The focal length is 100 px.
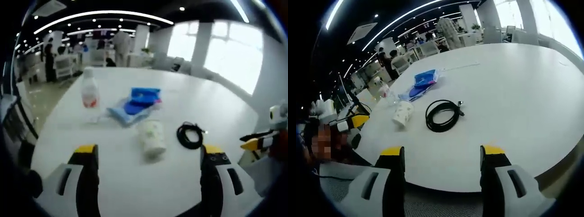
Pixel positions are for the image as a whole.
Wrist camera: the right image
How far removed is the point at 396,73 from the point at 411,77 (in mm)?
3155

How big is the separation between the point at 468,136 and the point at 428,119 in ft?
0.452

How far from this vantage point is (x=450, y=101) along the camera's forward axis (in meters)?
0.312

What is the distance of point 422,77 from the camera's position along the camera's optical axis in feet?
1.539

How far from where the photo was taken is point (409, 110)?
0.330 m

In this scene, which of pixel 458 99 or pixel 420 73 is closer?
pixel 458 99

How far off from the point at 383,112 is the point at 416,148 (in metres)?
0.350

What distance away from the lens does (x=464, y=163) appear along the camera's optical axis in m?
0.177

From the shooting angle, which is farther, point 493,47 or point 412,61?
point 412,61

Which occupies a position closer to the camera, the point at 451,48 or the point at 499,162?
the point at 499,162

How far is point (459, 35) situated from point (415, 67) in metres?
2.330

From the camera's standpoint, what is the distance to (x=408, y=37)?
267.1 cm

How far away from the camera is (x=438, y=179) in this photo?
167 mm

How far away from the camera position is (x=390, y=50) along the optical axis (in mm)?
4210

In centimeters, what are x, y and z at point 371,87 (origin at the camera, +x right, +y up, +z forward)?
(-402.9, 111.2, 423.0)

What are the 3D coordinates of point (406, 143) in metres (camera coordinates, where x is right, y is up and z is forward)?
(-0.112, -0.114, 0.269)

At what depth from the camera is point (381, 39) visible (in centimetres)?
353.6
